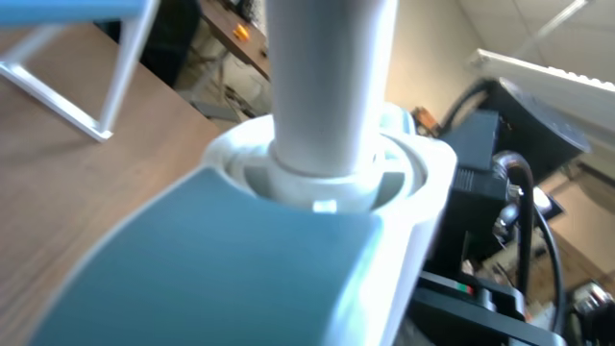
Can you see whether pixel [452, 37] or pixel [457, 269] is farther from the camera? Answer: pixel [452, 37]
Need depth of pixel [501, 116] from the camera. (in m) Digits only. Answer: 0.175
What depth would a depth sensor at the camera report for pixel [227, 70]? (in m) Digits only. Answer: 2.422
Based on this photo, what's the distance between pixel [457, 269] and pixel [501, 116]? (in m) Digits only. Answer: 0.093
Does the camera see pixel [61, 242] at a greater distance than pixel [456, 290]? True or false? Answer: True
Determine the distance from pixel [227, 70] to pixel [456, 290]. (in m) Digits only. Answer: 2.510
